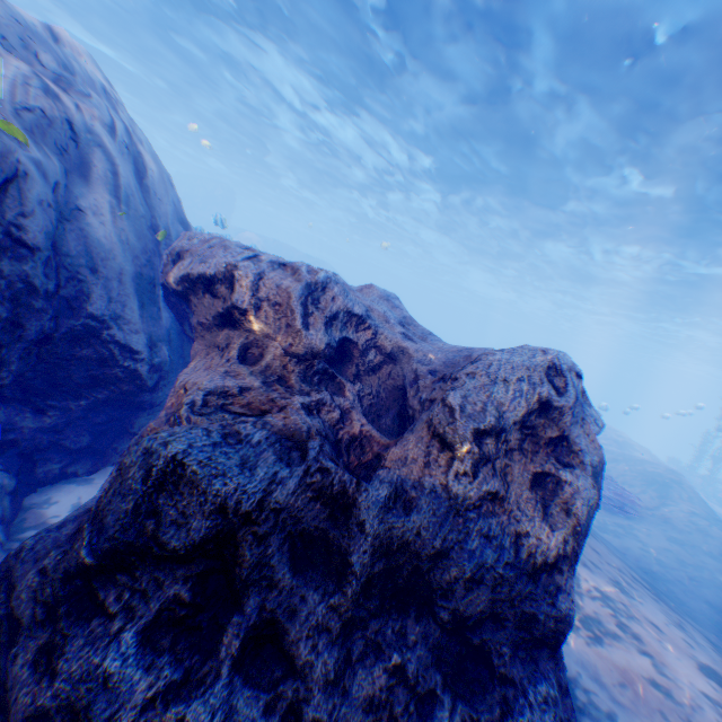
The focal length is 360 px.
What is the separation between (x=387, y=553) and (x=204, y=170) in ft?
191

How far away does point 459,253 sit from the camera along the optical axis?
39375 millimetres

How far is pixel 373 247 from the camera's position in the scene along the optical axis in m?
56.6

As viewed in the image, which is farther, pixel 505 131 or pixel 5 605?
pixel 505 131

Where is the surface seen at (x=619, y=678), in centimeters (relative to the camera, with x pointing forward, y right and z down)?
(356, 255, 313)

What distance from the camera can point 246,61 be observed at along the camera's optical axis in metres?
18.3

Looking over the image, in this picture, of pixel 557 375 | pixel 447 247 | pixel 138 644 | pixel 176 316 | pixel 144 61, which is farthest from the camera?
pixel 447 247

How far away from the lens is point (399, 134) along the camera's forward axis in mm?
19516

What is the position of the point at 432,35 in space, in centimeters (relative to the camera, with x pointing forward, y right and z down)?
(1222, 242, -1102)

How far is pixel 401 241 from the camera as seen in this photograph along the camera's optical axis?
4519 cm

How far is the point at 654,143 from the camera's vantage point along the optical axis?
13.1 metres

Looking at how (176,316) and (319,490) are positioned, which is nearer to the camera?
(319,490)

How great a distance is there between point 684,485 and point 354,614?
1599 centimetres

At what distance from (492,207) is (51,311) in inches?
1006

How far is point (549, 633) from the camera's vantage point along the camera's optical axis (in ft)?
8.55

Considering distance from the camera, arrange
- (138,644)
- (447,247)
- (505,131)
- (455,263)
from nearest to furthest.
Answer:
(138,644) → (505,131) → (447,247) → (455,263)

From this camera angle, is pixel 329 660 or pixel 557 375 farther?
pixel 557 375

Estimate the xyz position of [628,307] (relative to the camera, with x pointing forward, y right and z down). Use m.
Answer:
(34.59, 25.68, -5.14)

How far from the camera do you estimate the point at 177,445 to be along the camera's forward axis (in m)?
2.22

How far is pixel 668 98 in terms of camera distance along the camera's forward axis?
36.4 ft

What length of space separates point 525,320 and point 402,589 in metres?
76.5

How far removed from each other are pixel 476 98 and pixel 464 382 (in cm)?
1588

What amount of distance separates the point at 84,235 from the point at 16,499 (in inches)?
121
